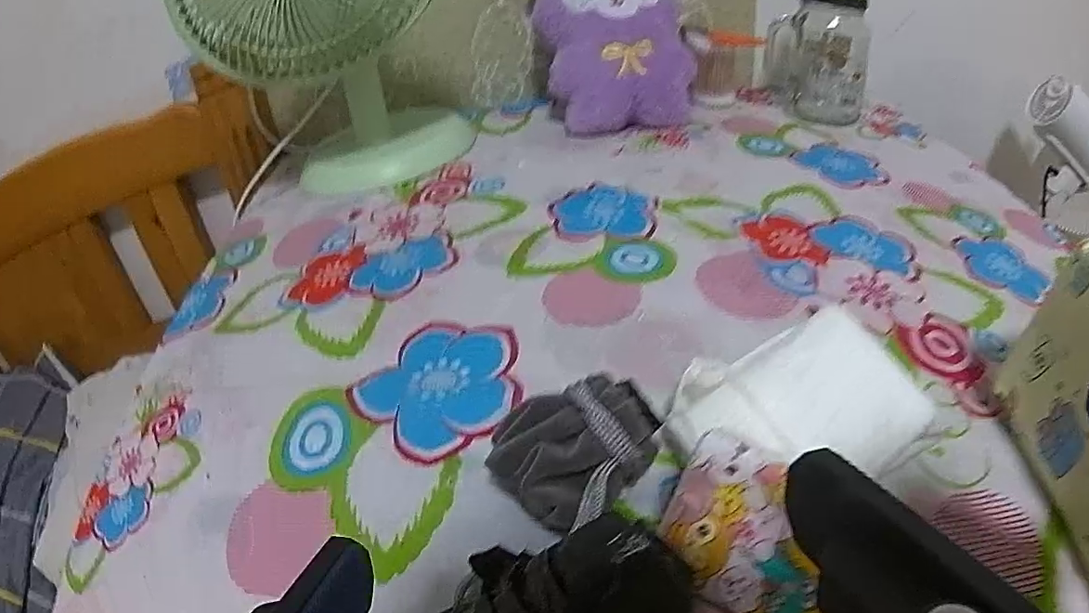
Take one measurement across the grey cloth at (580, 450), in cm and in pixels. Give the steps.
Actual span: about 4.8 cm
Edges: (528, 398), (622, 492)
Span in pixels = sqrt((622 - 528)^2 + (492 - 398)^2) = 133 px
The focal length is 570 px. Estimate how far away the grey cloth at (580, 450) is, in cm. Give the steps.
Distance = focal length * actual span / span in pixels = 570 * 4.8 / 133 = 20.6 cm
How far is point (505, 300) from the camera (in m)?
0.31
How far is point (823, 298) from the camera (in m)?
0.30
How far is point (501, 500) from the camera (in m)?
0.22
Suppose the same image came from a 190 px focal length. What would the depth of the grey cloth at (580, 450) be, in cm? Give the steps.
Distance = focal length * actual span / span in pixels = 190 * 4.8 / 133 = 6.9 cm
